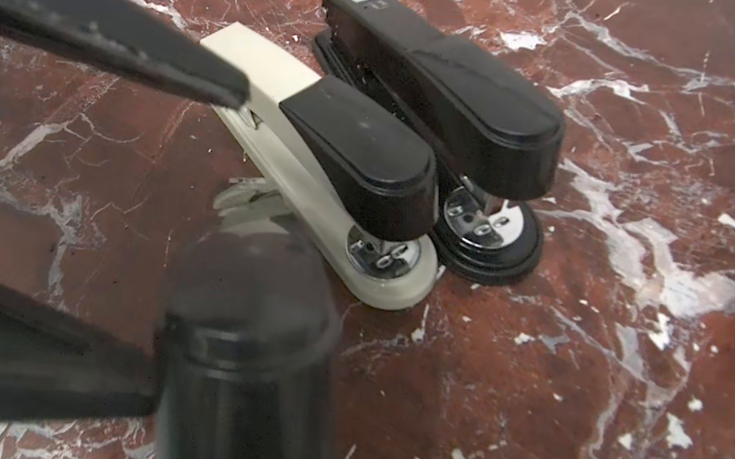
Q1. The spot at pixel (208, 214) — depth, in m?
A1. 0.225m

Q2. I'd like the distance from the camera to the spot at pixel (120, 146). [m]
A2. 0.243m

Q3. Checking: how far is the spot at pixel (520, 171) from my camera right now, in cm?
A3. 18.1cm

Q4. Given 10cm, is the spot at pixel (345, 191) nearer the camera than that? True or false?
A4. false

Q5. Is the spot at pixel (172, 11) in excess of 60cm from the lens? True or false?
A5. false

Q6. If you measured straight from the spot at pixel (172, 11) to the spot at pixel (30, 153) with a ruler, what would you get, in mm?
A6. 129mm

